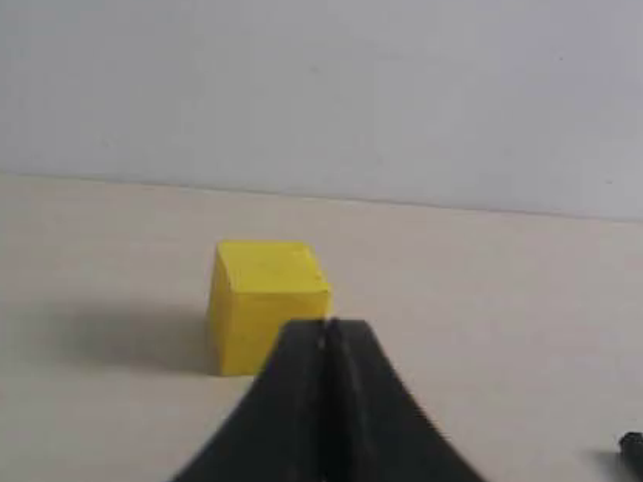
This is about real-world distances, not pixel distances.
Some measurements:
Operator: Measure the point at <402, 61> to the point at <535, 14>, straight line.
Robot: 4.9in.
Operator: From this vantage point, how far off is the point at <119, 31>?
Robot: 24.7in.
Operator: For this photo, is the point at <554, 396> or the point at <141, 206> closer to the camera?
Robot: The point at <554, 396>.
Operator: In this picture, how far from the camera is the point at <159, 27>?
Robot: 24.8in.
